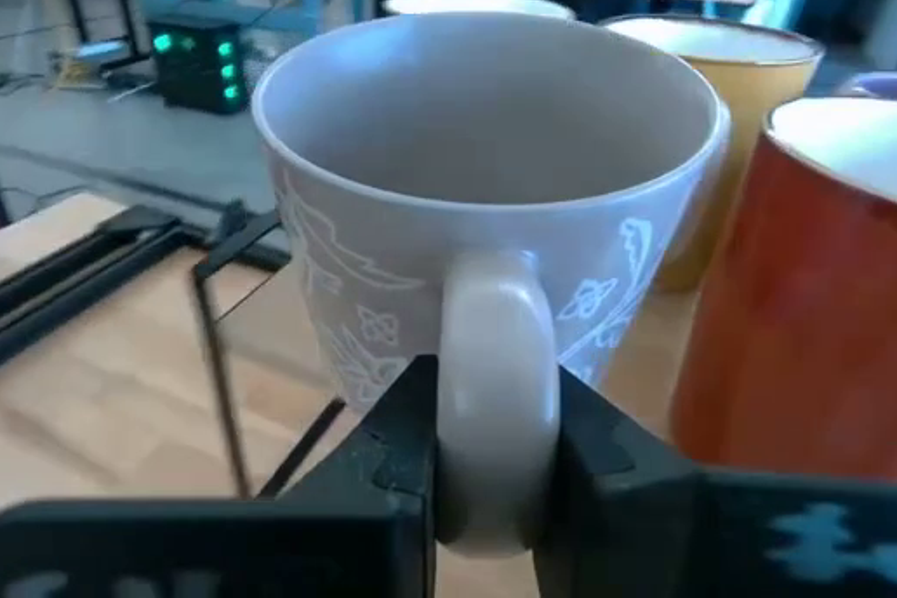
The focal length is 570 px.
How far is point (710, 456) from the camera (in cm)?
19.1
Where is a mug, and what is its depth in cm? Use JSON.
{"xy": [492, 143], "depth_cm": 17.7}
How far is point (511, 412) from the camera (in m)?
0.07
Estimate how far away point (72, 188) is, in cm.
244.1
